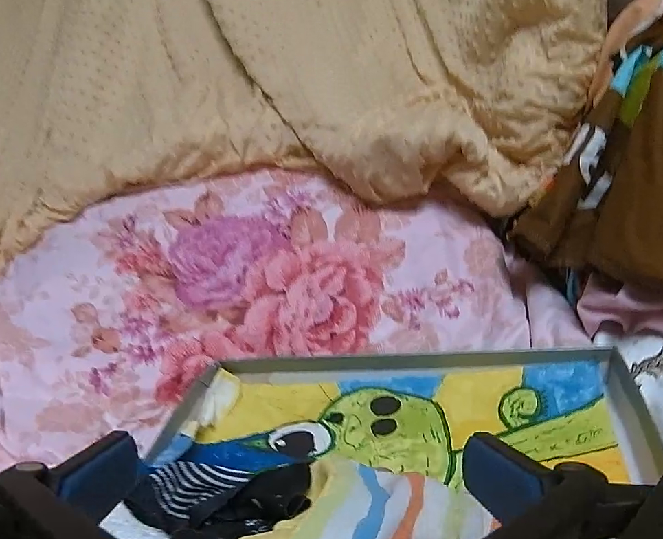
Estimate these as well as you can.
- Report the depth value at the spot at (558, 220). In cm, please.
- Maybe 45.1 centimeters.
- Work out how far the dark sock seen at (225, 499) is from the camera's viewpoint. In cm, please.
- It's 26.7 centimeters away.
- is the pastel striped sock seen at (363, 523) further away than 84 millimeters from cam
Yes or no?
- Yes
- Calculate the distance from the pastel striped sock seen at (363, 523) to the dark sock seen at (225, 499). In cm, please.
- That's roughly 10.5 centimeters.
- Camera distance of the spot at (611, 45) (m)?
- Its depth is about 0.480 meters.
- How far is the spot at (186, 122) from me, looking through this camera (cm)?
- Looks like 63.1 centimeters.
